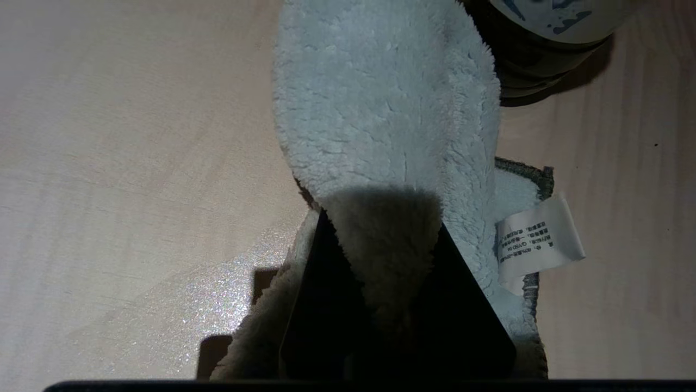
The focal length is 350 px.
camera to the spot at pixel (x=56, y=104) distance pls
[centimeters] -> 12.3 cm
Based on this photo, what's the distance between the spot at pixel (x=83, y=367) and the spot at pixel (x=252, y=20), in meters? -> 0.134 m
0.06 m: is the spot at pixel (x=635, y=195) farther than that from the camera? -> Yep
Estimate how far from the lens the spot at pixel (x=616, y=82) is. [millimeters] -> 156 mm
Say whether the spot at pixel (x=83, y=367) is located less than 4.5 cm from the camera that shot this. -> Nope
